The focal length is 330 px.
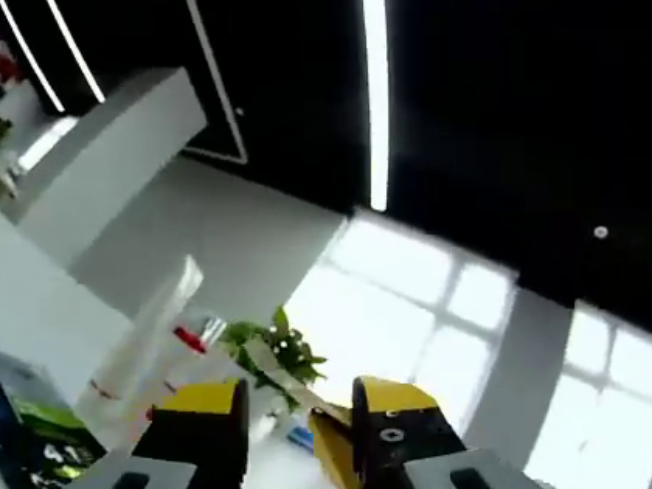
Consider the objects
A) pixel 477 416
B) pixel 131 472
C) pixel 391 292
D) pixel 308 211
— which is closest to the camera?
pixel 131 472

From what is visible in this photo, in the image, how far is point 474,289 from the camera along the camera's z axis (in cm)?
251.2

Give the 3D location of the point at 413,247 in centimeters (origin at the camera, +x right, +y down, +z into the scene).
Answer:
(74.4, 3.1, 272.8)

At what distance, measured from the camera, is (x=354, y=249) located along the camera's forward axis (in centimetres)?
271.1

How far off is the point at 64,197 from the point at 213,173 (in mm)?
1650

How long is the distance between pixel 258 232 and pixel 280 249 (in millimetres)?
266

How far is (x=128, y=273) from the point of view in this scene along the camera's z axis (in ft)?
8.112

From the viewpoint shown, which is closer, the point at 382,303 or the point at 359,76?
the point at 359,76

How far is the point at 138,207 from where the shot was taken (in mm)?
2900

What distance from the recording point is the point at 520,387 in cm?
204.9

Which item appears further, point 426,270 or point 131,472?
point 426,270

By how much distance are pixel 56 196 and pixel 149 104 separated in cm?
105.1

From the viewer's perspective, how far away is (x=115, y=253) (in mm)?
2578

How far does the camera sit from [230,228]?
109.58 inches

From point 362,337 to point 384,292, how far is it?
0.401 m

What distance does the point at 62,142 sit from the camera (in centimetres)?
185.6

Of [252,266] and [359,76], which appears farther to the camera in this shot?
[252,266]

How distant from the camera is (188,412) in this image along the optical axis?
77 millimetres

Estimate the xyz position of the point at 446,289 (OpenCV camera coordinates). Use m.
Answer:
(0.970, 0.365, 2.514)

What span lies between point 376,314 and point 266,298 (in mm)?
829

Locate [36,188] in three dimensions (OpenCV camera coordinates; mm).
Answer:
(-1987, -365, 1596)

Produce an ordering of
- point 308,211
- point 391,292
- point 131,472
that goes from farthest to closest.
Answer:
point 308,211 → point 391,292 → point 131,472

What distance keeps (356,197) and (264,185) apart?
0.880 metres
